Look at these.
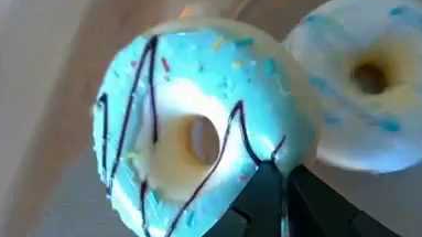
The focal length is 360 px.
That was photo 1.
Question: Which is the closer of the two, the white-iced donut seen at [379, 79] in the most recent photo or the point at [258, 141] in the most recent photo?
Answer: The point at [258, 141] in the most recent photo

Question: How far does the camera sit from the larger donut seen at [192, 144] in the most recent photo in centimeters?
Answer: ~13.0 centimetres

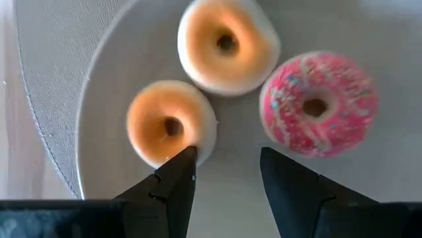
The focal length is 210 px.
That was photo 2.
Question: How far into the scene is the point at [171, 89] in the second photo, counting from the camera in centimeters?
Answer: ~11.5 centimetres

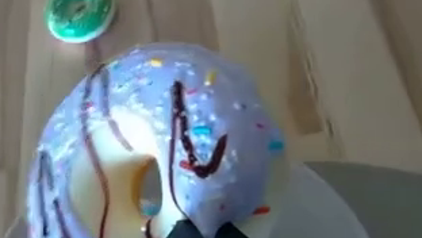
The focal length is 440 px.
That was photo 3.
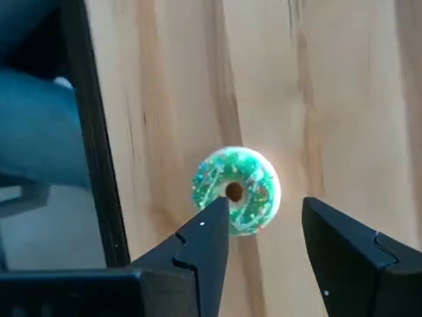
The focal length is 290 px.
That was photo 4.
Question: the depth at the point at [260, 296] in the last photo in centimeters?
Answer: ~18.6 centimetres

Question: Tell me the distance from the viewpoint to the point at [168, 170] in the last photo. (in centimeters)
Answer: ~20.2 centimetres

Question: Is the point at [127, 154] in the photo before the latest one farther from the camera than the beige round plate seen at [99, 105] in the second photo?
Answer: No

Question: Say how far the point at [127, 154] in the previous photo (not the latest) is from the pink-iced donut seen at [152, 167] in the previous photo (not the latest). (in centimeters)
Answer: ~0.8 centimetres

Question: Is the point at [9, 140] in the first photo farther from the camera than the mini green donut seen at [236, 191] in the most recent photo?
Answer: Yes

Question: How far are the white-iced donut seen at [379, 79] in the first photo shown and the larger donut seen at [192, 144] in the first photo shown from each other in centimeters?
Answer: ~8.7 centimetres

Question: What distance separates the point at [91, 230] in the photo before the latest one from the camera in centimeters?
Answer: ~11.4 centimetres

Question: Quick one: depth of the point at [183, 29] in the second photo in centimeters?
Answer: ~10.8 centimetres

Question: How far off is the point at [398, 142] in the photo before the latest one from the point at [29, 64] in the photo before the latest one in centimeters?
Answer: ~23.8 centimetres

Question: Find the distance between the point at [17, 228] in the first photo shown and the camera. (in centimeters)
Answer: ~19.3 centimetres

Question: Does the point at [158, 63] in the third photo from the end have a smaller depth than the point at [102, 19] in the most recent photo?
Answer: Yes

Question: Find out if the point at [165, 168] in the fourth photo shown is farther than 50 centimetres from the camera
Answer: No

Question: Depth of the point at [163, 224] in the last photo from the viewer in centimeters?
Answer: ~20.9 centimetres

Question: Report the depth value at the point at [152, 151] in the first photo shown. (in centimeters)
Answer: ~12.7 centimetres

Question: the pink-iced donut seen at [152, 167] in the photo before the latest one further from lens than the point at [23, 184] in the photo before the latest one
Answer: No

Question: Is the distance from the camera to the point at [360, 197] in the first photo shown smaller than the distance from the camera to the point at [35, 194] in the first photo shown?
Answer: Yes

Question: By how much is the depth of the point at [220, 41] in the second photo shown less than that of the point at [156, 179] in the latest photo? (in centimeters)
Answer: 9.3 centimetres

